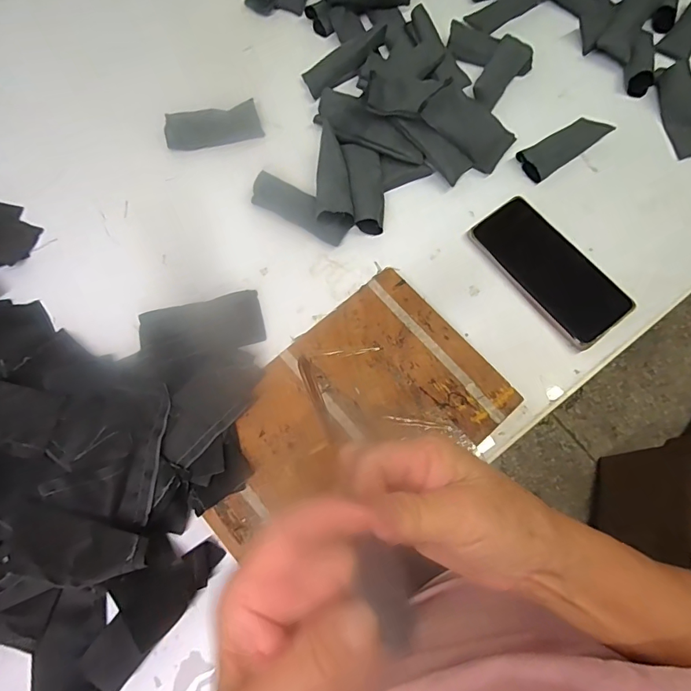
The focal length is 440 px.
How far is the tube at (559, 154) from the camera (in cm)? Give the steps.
Edges: (527, 176), (611, 125)
Physical size parallel to the image plane ~ 10.8 cm
Apparent size = sqrt((611 - 527)**2 + (176 - 125)**2) = 98 px
Depth = focal length * physical size / apparent size = 440 * 10.8 / 98 = 48.5 cm
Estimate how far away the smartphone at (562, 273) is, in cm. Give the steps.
Edges: (492, 212), (610, 329)
Physical size parallel to the image plane ~ 16.6 cm
Apparent size = sqrt((610 - 492)**2 + (329 - 212)**2) = 166 px
Depth = focal length * physical size / apparent size = 440 * 16.6 / 166 = 44.0 cm
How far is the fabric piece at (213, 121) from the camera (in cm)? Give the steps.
Edges: (165, 135), (259, 118)
Physical size parallel to the image plane ~ 10.5 cm
Apparent size = sqrt((259 - 165)**2 + (135 - 118)**2) = 96 px
Depth = focal length * physical size / apparent size = 440 * 10.5 / 96 = 48.1 cm
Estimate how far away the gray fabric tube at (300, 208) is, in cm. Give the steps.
Edges: (253, 184), (346, 234)
Physical size parallel to the image plane ~ 10.8 cm
Apparent size = sqrt((346 - 253)**2 + (234 - 184)**2) = 106 px
Depth = focal length * physical size / apparent size = 440 * 10.8 / 106 = 44.8 cm
